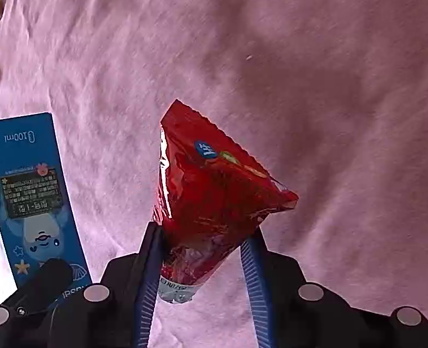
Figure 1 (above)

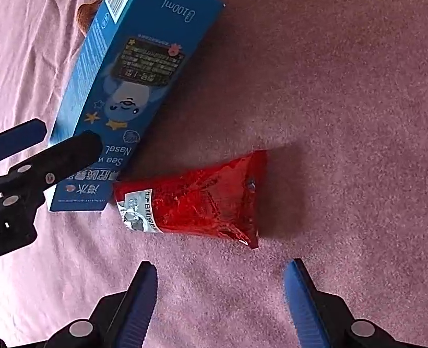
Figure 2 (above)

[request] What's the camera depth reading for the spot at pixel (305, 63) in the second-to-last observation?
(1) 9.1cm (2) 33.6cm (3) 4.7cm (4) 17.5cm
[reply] (4)
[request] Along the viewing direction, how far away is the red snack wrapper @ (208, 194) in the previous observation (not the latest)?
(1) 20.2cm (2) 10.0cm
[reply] (2)
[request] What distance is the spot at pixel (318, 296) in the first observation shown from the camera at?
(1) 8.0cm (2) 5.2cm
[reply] (1)
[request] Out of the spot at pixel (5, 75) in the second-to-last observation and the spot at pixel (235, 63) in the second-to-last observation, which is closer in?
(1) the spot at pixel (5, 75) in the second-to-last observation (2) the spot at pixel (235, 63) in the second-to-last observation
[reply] (2)
